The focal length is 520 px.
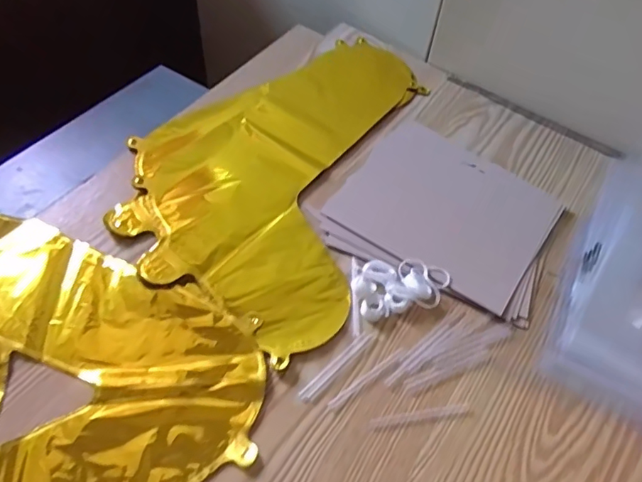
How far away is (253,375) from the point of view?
40.9 cm

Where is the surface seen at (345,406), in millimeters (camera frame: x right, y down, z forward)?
(19, 129, 404)

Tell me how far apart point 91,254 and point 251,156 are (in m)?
0.19

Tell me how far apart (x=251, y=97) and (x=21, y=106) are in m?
0.63

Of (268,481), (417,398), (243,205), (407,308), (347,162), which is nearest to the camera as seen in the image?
(268,481)

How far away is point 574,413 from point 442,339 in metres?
0.12

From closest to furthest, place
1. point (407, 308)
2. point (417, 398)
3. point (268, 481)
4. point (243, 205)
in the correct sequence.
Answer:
point (268, 481) < point (417, 398) < point (407, 308) < point (243, 205)

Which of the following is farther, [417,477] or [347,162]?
[347,162]

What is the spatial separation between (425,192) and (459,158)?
6.9 centimetres

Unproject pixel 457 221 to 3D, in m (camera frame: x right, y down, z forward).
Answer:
(0.140, -0.020, 0.529)

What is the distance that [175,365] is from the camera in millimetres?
411

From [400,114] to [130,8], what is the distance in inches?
28.92

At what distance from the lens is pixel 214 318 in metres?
0.43

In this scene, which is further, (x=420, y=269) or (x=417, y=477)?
(x=420, y=269)

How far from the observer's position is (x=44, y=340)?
16.40 inches

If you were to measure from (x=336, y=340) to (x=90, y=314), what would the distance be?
0.677ft

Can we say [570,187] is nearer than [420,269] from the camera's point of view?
No

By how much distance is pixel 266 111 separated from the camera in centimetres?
61.0

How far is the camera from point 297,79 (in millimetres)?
652

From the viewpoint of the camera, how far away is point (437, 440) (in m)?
0.39

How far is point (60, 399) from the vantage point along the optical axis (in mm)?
390

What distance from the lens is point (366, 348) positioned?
43.4cm

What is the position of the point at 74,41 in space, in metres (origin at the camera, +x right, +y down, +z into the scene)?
(-0.477, -0.385, 1.000)
